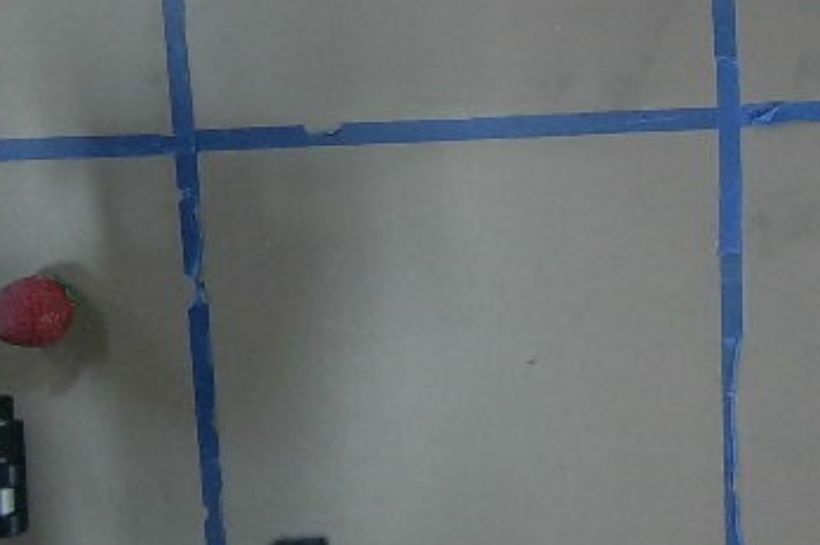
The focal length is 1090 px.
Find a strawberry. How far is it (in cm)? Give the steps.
Location: (36, 304)
Edge pixels: (35, 276), (35, 346)
Size in pixels = 346 − 276 = 70 px
Physical size ≈ 3.0 cm
Depth = focal length × physical size ÷ size in pixels = 1090 × 3.0 ÷ 70 = 46.7 cm
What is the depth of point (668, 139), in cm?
48.7
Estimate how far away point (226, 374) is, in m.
0.498
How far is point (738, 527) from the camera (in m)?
0.505
